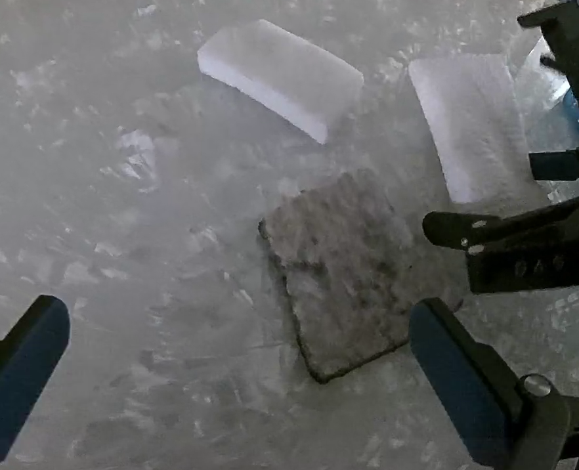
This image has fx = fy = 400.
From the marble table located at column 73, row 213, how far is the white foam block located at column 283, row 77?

14.1 cm

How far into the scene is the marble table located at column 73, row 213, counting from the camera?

18.4 cm

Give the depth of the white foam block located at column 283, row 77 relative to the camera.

22.2 cm

